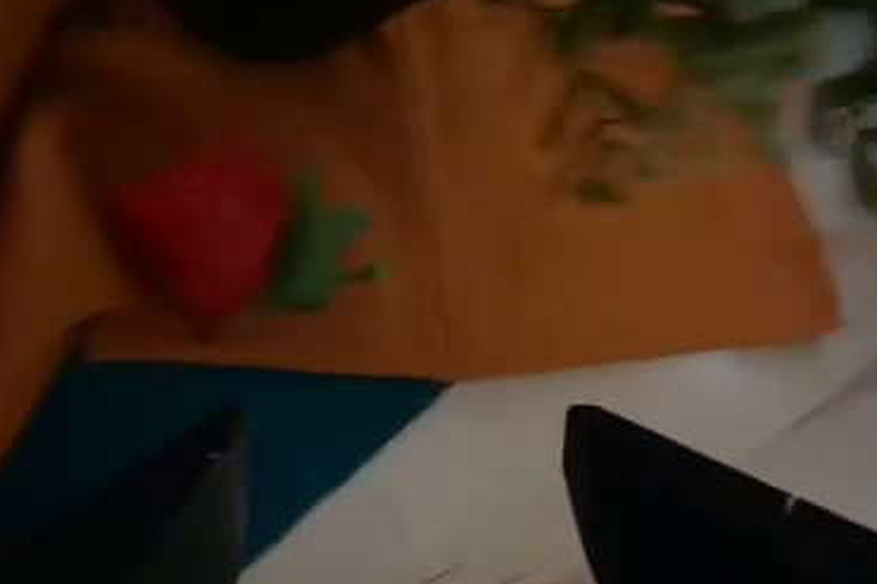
Is the red strawberry at pixel 205,212 less than 7 cm wide from edge to edge?

Yes

Which way, up or down in the image, would the red strawberry at pixel 205,212 have to slide to end up at the teal cloth at pixel 122,404?

Down

